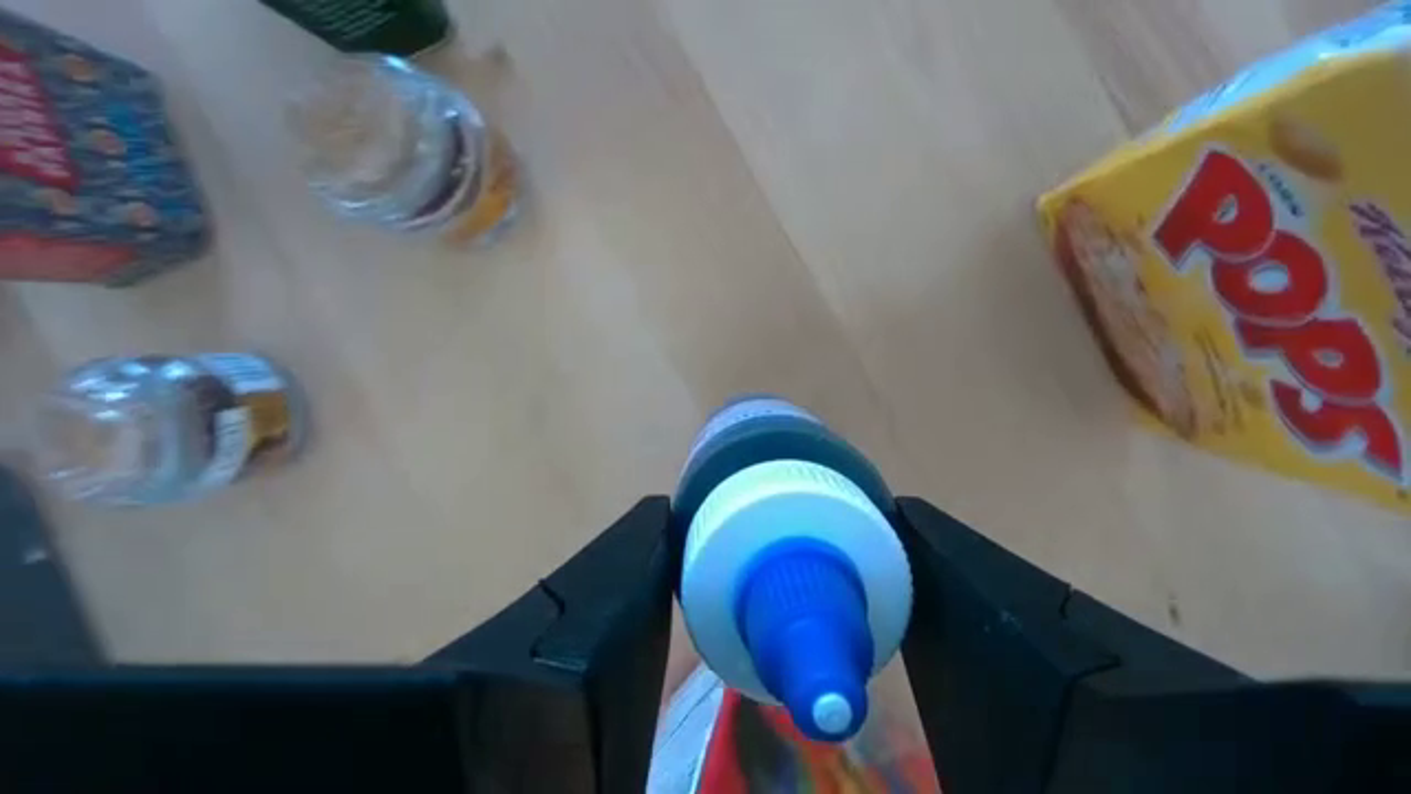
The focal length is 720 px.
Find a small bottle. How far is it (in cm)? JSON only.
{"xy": [159, 426], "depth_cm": 18.2}
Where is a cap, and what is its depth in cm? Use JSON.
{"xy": [801, 614], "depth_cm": 6.8}
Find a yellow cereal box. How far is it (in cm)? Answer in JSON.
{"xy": [1231, 243], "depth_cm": 12.6}
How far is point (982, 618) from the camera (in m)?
0.072
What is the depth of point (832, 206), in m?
0.206
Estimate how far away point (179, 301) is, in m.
0.235
